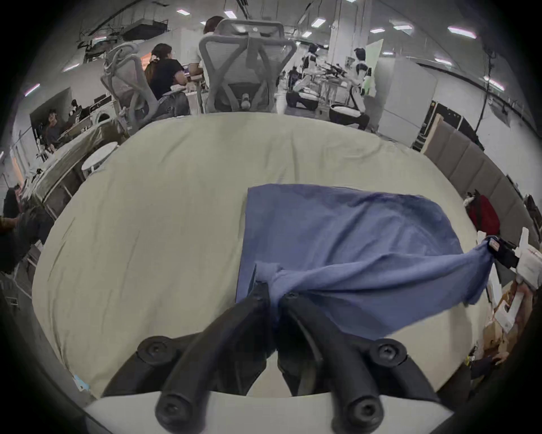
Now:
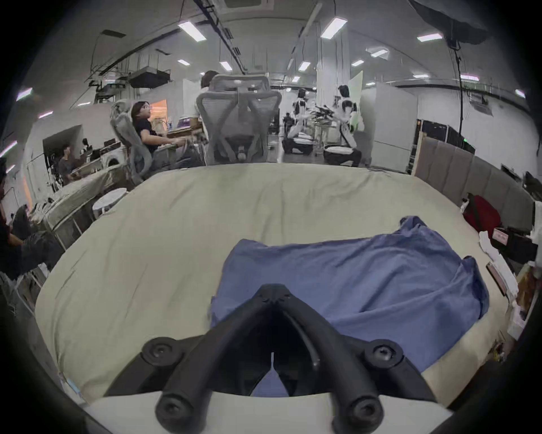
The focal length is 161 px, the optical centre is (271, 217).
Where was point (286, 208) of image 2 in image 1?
[299, 164]
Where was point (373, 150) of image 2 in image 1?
[381, 118]
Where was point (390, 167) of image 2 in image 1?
[397, 139]
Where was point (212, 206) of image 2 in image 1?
[215, 157]
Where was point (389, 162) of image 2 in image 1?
[397, 133]
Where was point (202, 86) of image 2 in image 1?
[206, 31]
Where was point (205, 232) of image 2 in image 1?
[209, 186]
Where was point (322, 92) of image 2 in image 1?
[334, 51]
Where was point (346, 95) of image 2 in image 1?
[362, 58]
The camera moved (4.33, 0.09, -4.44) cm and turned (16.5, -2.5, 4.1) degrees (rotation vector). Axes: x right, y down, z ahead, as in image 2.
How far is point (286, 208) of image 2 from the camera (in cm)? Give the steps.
Match in image 1: (299, 164)
Lens distortion: small
Corrected for the turn = (299, 164) rotated by (-16.5, 2.5, -4.1) degrees = (303, 210)
Disparity in x = 303 - 286 = 17 px
Pixels from centre = 303 - 271 = 32 px
Depth = (focal length × move right - pixels from centre × move ahead) / disparity = (161 × 4.33 - 32 × (-4.44)) / 17 = (697.13 - (-142.08)) / 17 = 839.21 / 17 = 49.4 cm
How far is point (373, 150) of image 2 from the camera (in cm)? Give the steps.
Match in image 1: (381, 118)
Lens distortion: too large to triangulate
Depth ≈ 250.9 cm
